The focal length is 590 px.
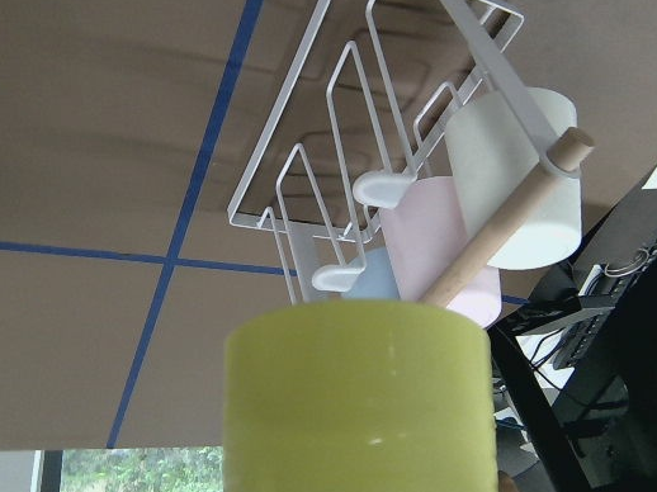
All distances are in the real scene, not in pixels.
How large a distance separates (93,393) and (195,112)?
1.314ft

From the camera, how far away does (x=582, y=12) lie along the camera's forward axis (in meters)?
0.40

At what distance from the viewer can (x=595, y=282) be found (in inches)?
32.75

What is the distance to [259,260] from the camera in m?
0.53

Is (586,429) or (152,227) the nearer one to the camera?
(152,227)

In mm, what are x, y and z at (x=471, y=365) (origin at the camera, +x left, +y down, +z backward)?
(-24, 20, -101)

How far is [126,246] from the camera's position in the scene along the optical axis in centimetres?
48.1

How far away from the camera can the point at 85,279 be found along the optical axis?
19.79 inches

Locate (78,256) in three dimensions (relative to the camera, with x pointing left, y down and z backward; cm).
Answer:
(20.8, 0.9, -47.9)

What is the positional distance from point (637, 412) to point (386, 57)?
0.52 m

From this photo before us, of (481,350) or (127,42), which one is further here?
(127,42)

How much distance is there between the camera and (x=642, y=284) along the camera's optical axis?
2.088 feet

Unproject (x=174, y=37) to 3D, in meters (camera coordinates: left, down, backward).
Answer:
(0.094, -0.127, -0.351)

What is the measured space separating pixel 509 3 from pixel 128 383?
0.53 meters

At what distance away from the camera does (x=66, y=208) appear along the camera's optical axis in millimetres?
437

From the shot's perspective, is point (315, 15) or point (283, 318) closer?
point (283, 318)

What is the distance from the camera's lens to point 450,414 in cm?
9.2

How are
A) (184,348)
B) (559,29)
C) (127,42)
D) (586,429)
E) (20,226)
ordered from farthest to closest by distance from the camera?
(586,429)
(184,348)
(20,226)
(559,29)
(127,42)

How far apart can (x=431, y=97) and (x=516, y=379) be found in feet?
1.61

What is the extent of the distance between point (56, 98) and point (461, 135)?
0.826 ft

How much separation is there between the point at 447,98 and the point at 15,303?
1.323 ft

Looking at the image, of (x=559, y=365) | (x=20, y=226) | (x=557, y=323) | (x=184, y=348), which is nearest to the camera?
(x=20, y=226)

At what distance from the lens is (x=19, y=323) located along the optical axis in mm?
529
